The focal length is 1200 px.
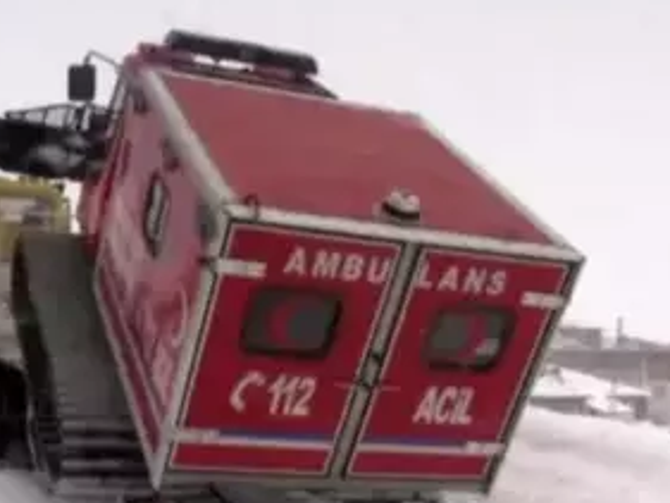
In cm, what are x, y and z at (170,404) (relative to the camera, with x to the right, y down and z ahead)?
(-97, 90, 702)

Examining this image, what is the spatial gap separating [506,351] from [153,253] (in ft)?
7.81

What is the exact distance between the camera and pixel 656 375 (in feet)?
163

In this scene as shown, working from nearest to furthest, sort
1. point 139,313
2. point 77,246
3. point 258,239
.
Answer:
point 258,239
point 139,313
point 77,246

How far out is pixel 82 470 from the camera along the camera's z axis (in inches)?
306

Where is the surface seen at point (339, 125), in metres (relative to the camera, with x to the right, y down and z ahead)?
(0.03, -0.90, 8.61)

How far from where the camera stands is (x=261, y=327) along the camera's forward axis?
22.9ft

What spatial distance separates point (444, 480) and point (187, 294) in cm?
223

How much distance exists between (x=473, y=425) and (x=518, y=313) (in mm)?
829

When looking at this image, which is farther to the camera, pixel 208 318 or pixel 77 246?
pixel 77 246

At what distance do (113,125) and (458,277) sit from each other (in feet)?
12.6

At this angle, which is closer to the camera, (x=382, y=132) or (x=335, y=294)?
(x=335, y=294)

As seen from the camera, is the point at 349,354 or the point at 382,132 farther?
the point at 382,132

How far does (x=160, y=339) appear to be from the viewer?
740 cm

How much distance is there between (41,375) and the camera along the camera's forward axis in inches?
347

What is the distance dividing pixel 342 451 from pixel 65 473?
5.98 ft

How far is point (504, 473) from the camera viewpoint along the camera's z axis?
35.7 feet

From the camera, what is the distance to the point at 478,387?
304 inches

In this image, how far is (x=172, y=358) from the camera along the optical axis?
23.3 feet

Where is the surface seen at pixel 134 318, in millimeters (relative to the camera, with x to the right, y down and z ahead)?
(-1366, 455, 8135)

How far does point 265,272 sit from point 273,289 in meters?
0.16

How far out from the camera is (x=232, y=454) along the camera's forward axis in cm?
721

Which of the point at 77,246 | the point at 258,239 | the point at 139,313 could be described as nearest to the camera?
the point at 258,239
